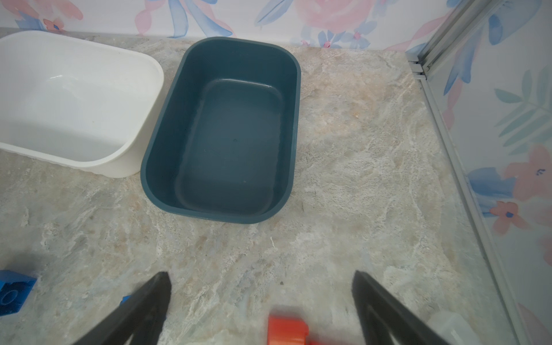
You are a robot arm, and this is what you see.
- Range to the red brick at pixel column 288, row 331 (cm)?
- 20.2 cm
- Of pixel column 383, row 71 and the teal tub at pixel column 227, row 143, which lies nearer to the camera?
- The teal tub at pixel column 227, row 143
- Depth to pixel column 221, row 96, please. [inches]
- 12.5 in
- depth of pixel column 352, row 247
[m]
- 0.250 m
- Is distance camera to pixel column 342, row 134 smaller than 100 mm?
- No
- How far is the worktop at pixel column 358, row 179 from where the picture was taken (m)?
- 0.284 m
